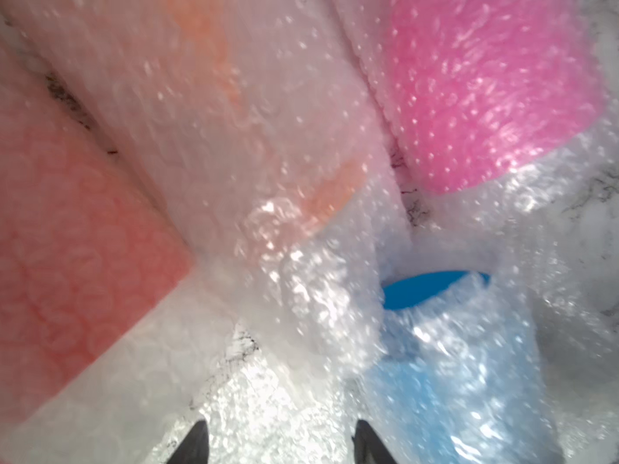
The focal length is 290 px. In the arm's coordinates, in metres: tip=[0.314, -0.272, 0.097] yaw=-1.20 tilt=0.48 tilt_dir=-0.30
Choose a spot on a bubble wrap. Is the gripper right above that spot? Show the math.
Bubble wrap: pixel (483, 73)
Going straight down, the gripper lands at: (230, 344)
Gap right in the image ≈ 0.098 m
Gap up in the image ≈ 0.124 m
Image right, in the arm's axes = (cos(yaw), sin(yaw)) = (cos(-1.20), sin(-1.20)) = (0.362, -0.932)
Image up, in the arm's axes = (-sin(yaw), cos(yaw)) = (0.932, 0.362)
Move = gap right * image right + gap up * image up = 0.098 * (0.362, -0.932) + 0.124 * (0.932, 0.362) = (0.151, -0.046) m
Goal = tip + move = (0.314, -0.272) + (0.151, -0.046) = (0.465, -0.318) m
Length of the move = sqrt(0.151^2 + (-0.046)^2) = 0.158 m
Lined up (within 0.02 m)? 0.158 >= 0.02, so no
